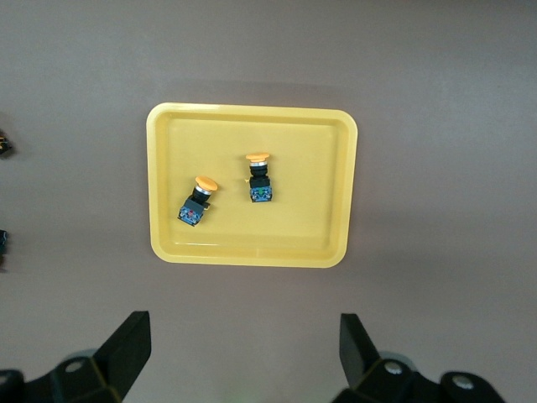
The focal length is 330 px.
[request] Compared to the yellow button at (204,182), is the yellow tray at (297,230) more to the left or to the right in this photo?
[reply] Right.
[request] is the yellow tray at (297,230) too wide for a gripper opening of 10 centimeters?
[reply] Yes.
